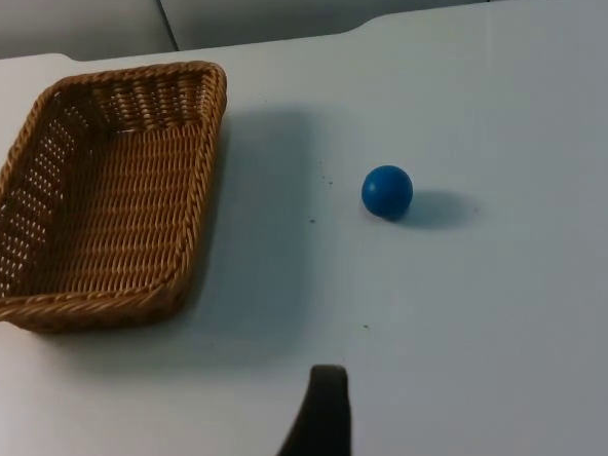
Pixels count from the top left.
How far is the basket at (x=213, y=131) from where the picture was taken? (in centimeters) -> 57.3 centimeters
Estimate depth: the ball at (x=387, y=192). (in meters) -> 0.511 meters
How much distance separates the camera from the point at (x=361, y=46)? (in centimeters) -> 72.7 centimeters
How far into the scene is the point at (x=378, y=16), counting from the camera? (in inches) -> 31.3 inches
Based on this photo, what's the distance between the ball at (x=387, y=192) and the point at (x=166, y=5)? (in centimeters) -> 45.2 centimeters
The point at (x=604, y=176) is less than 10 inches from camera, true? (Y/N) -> N
